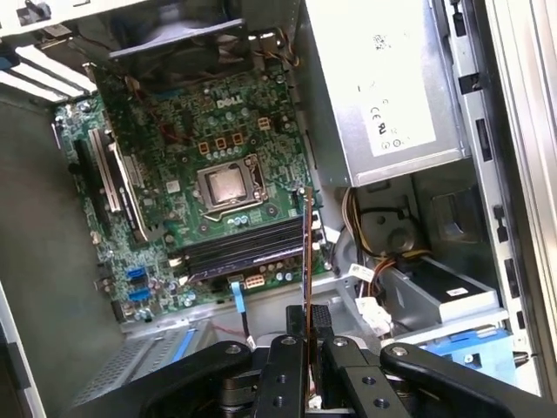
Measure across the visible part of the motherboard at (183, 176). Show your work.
Actual size ≈ 24.5 cm
Edges: (82, 203), (303, 146)
Apparent size = √((303 − 82)² + (203 − 146)²) = 228 px
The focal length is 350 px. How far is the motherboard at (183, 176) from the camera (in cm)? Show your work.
Distance from the camera = focal length × actual size ÷ apparent size = 350 × 24.5 ÷ 228 = 37.6 cm
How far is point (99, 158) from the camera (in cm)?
35.0
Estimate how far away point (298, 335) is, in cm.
13.6
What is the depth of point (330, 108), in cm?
23.0
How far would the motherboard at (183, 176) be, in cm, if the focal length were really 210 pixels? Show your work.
Distance from the camera = focal length × actual size ÷ apparent size = 210 × 24.5 ÷ 228 = 22.6 cm
